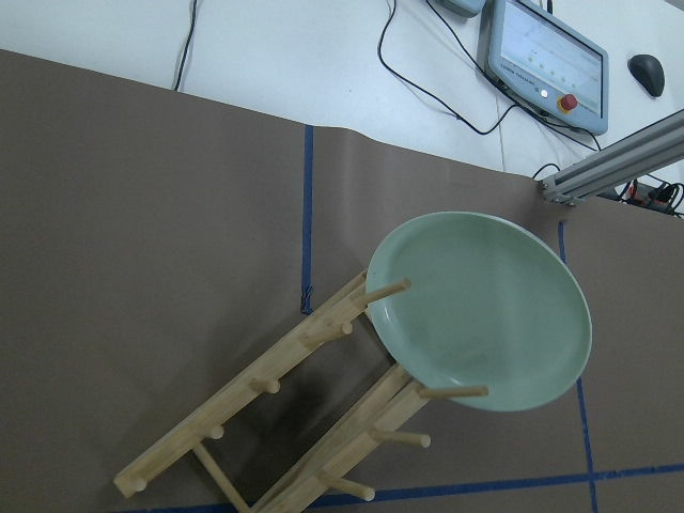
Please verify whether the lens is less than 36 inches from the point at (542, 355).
Yes.

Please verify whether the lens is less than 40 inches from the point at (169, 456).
Yes.

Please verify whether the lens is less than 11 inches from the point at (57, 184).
No.

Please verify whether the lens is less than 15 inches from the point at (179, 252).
No.

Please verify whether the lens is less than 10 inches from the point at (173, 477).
No.

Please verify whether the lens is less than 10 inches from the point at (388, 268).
No.

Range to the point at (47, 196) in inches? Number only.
17.1

